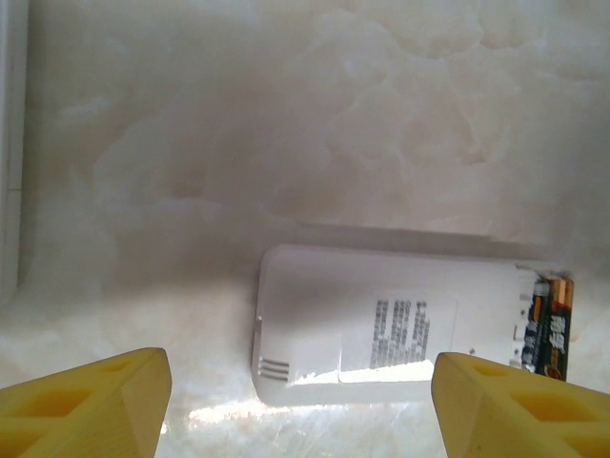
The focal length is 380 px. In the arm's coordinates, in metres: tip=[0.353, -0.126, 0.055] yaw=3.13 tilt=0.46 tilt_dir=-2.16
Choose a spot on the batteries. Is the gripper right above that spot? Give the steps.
Batteries: pixel (553, 323)
Going straight down, the gripper lands at: (280, 335)
Error right in the picture ≈ 0.109 m
Error up in the picture ≈ -0.005 m (as if seen from straight overhead; perspective puts the point's pixel above the landing spot)
Picture right, in the arm's axes = (cos(yaw), sin(yaw)) = (cos(3.13), sin(3.13)) = (-1.000, 0.012)
Picture up, in the arm's axes = (-sin(yaw), cos(yaw)) = (-0.012, -1.000)
Move = error right * picture right + error up * picture up = 0.109 * (-1.000, 0.012) + (-0.005) * (-0.012, -1.000) = (-0.109, 0.006) m
New position = tip + move = (0.353, -0.126) + (-0.109, 0.006) = (0.244, -0.120) m
Distance to move = sqrt((-0.109)^2 + 0.006^2) = 0.109 m
Lined up (within 0.02 m)? 0.109 >= 0.02, so no
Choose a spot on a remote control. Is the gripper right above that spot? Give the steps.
Remote control: pixel (381, 323)
Going straight down, the gripper lands at: (280, 335)
Error right in the picture ≈ 0.034 m
Error up in the picture ≈ 0.001 m
Picture right, in the arm's axes = (cos(yaw), sin(yaw)) = (cos(3.13), sin(3.13)) = (-1.000, 0.012)
Picture up, in the arm's axes = (-sin(yaw), cos(yaw)) = (-0.012, -1.000)
Move = error right * picture right + error up * picture up = 0.034 * (-1.000, 0.012) + 0.001 * (-0.012, -1.000) = (-0.034, -0.001) m
New position = tip + move = (0.353, -0.126) + (-0.034, -0.001) = (0.319, -0.127) m
Distance to move = sqrt((-0.034)^2 + (-0.001)^2) = 0.034 m
Lined up (within 0.02 m)? 0.034 >= 0.02, so no
